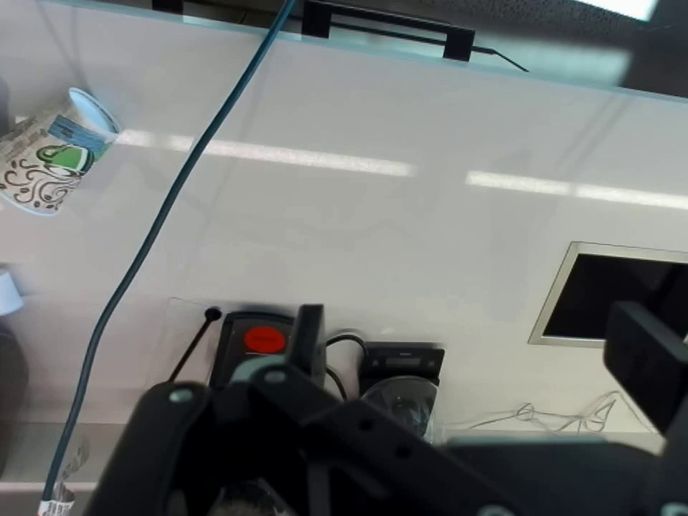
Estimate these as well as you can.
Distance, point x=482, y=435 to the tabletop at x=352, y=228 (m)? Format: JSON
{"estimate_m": 0.497}
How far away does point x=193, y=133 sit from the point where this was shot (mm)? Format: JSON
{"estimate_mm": 602}
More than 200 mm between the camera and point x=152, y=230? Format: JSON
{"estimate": true}
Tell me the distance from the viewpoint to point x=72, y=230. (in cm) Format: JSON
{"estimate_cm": 65.5}
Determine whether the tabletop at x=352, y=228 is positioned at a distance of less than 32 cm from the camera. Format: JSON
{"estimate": false}
